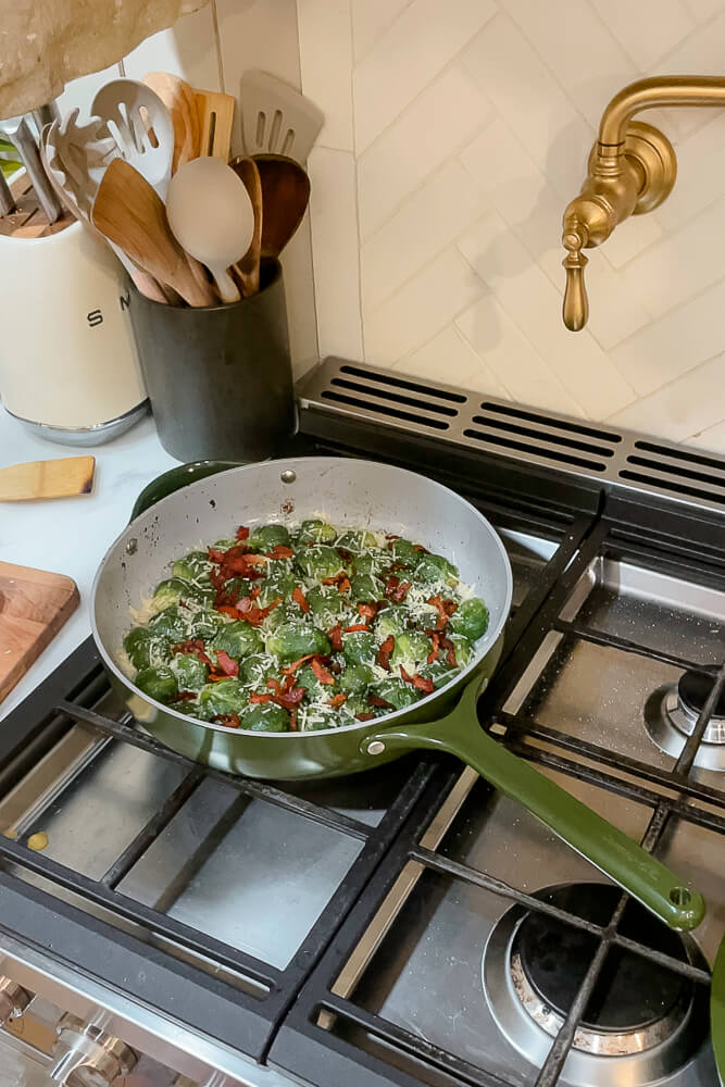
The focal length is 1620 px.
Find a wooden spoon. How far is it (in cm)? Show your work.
Position in the image: (146, 232)
Opposite edges: (103, 175), (201, 304)
Size in pixels = √((201 − 103)² + (304 − 175)²) = 162 px
Real size ≈ 12.4 cm
Distance from the camera = focal length × real size ÷ size in pixels = 1620 × 12.4 ÷ 162 = 124.0 cm
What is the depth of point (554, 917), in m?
1.071
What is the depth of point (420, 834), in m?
1.108
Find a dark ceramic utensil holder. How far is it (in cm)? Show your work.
Position in the image: (219, 373)
Opposite edges: (210, 308), (232, 460)
Size in pixels = √((232 − 210)² + (460 − 308)²) = 154 px
Real size ≈ 12.9 cm
Distance from the camera = focal length × real size ÷ size in pixels = 1620 × 12.9 ÷ 154 = 135.7 cm
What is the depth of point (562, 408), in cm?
141.1
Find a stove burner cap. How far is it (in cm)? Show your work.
Position in the image: (621, 971)
Opposite edges: (525, 919), (679, 1006)
Size in pixels = √((679 − 525)² + (1006 − 919)²) = 177 px
Real size ≈ 11.5 cm
Distance from the camera = focal length × real size ÷ size in pixels = 1620 × 11.5 ÷ 177 = 105.3 cm
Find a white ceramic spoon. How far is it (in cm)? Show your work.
Position in the image: (211, 217)
Opposite edges: (196, 159), (234, 301)
Size in pixels = √((234 − 196)² + (301 − 159)²) = 147 px
Real size ≈ 11.3 cm
Distance from the camera = focal length × real size ÷ size in pixels = 1620 × 11.3 ÷ 147 = 124.5 cm
